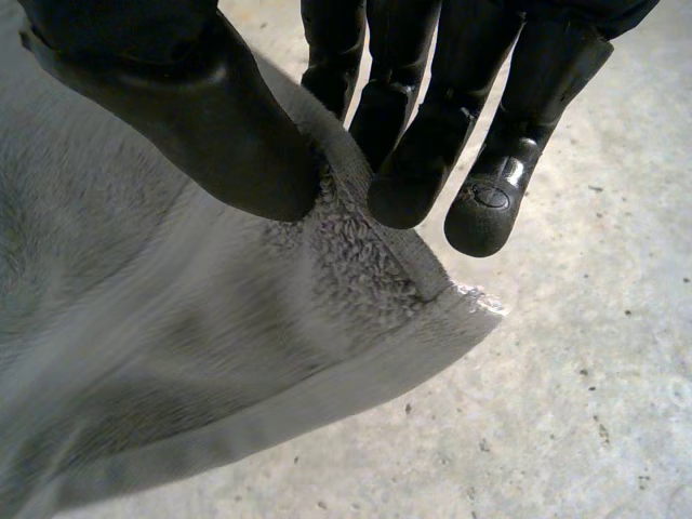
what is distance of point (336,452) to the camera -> 50.3 cm
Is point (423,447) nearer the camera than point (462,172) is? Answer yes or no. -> yes
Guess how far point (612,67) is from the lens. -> 80.7 cm
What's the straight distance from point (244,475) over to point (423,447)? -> 21.3 cm
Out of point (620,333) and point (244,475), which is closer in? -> point (244,475)
